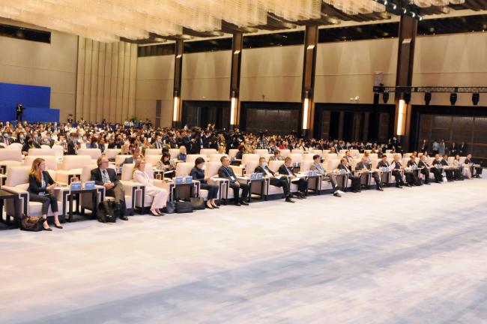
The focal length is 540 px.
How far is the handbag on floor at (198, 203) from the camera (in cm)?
1042.2
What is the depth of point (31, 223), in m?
7.859
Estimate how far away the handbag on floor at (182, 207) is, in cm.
1004.7
